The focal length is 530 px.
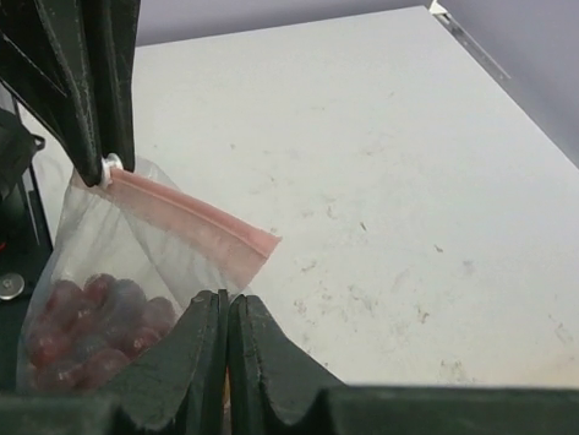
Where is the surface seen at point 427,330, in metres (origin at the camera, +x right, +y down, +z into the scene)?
(0.146, 0.120, 0.578)

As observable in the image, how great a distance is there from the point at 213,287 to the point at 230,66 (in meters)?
0.667

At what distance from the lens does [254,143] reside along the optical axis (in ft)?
2.280

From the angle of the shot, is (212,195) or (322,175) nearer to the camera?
(212,195)

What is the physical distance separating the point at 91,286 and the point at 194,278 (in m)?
0.070

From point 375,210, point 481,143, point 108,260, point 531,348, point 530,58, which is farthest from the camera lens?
point 530,58

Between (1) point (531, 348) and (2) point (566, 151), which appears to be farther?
(2) point (566, 151)

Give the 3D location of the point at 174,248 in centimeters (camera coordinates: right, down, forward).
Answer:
(-4.0, 1.1, 18.1)

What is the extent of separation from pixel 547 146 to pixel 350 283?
1.344 ft

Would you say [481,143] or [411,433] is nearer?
[411,433]

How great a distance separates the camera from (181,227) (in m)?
0.179

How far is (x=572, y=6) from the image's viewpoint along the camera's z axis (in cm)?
79.2

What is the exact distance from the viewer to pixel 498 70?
2.995 ft

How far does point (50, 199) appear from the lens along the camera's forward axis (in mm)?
583

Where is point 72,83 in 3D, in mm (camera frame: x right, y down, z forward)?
(-89, -55, 212)

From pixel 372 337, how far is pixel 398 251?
0.120m

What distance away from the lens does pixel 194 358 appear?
92 millimetres

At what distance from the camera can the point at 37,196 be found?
581 mm

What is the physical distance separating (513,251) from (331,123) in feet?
0.934

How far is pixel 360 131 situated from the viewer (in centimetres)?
74.9

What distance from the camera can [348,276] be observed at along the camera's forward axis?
60.0 cm

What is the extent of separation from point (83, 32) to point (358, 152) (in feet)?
1.768

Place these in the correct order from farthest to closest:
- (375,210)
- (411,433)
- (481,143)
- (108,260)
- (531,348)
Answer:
(481,143) > (375,210) > (531,348) > (108,260) > (411,433)
